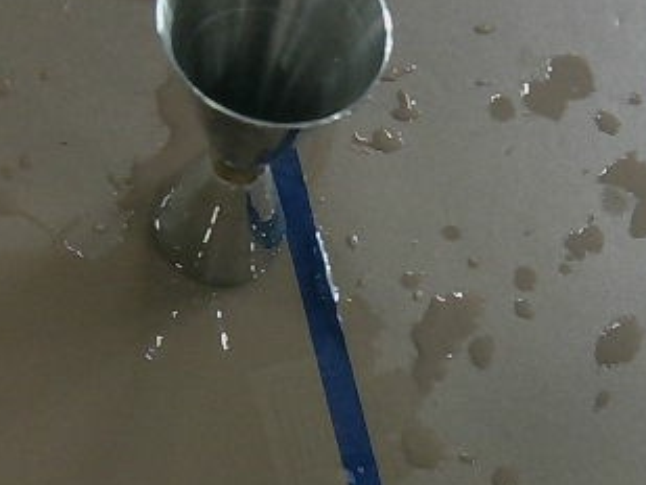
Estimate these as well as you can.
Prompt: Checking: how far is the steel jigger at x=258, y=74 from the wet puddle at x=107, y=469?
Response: 12.2cm

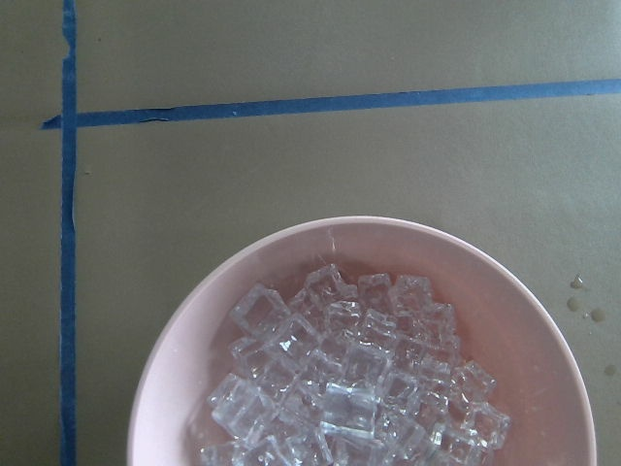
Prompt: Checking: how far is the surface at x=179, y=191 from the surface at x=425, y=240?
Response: 17.5cm

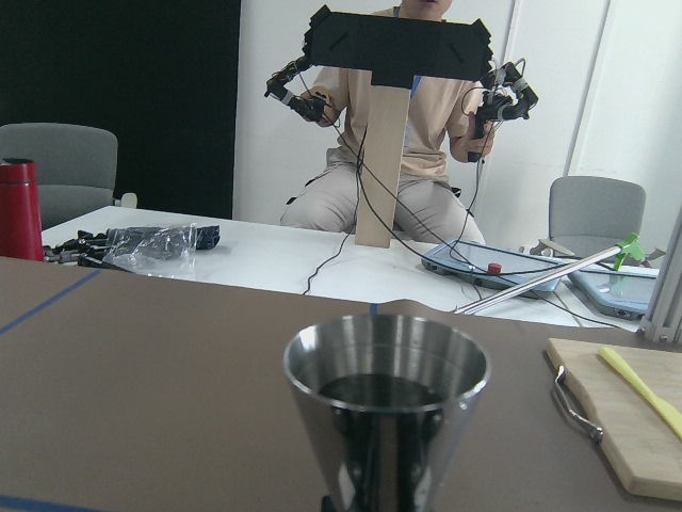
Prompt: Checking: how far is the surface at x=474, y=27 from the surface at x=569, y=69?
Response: 150.1cm

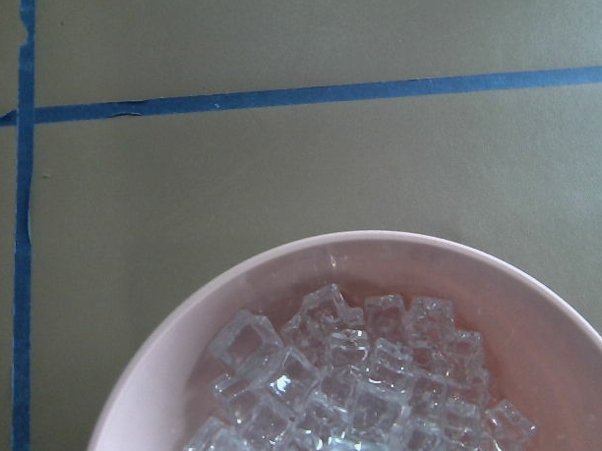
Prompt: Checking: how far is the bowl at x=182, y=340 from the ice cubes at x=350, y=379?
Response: 8.3cm

